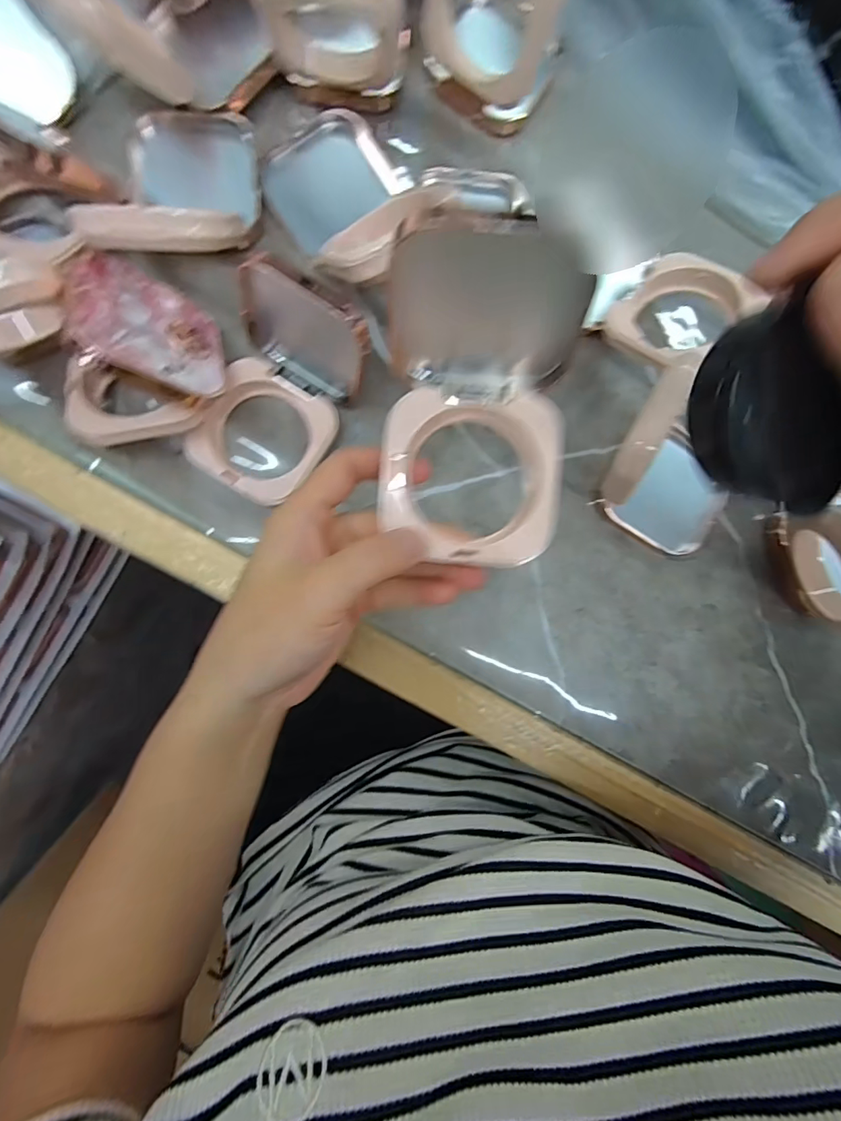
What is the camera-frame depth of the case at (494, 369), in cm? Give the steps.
Opposite edges: (494, 224), (478, 566)
Actual span parallel to the image plane ~ 16.3 cm
Span in pixels = sqrt((494 - 478)**2 + (566 - 224)**2) = 342 px
Focal length ~ 480 px
Distance from the camera = focal length * actual span / span in pixels = 480 * 16.3 / 342 = 22.9 cm
